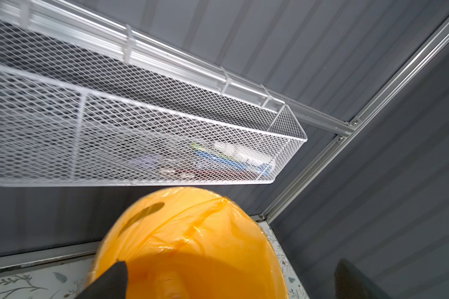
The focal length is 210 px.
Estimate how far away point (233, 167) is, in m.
0.350
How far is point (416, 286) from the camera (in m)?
0.540
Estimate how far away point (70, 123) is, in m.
0.171
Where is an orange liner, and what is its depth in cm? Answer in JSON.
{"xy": [222, 256], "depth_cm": 41.4}
